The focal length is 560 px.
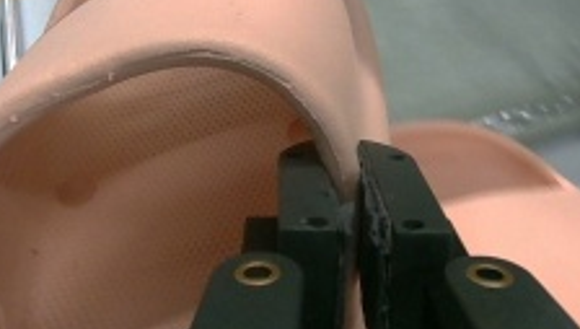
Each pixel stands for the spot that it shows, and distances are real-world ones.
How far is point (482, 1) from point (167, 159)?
0.247m

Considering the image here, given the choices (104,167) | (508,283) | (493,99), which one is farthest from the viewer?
(493,99)

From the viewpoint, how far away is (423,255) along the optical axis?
0.259ft

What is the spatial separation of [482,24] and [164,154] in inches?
8.97

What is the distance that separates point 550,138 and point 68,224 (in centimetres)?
21.5

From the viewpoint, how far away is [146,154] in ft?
0.505

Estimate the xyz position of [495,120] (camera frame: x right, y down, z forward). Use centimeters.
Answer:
(9.9, -2.1, 26.8)

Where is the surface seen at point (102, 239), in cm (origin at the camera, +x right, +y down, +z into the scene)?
(-4.5, 1.8, 13.6)

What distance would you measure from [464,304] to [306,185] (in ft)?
0.125

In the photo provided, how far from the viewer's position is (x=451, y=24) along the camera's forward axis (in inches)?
12.45

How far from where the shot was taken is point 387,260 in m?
0.081

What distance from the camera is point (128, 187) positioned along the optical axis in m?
0.148

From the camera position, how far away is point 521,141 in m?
0.257

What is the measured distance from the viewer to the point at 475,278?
7.3 cm

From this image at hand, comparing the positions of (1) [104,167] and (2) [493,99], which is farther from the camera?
(2) [493,99]

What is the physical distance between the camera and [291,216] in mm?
86

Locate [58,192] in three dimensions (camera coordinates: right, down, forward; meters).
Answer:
(-0.058, 0.007, 0.141)

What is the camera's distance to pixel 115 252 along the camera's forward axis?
0.133 meters

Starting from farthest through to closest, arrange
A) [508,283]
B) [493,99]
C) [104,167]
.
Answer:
[493,99] → [104,167] → [508,283]

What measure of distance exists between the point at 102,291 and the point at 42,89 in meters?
0.053

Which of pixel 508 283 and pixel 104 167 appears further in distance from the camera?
pixel 104 167

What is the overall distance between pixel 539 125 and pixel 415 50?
0.255 ft
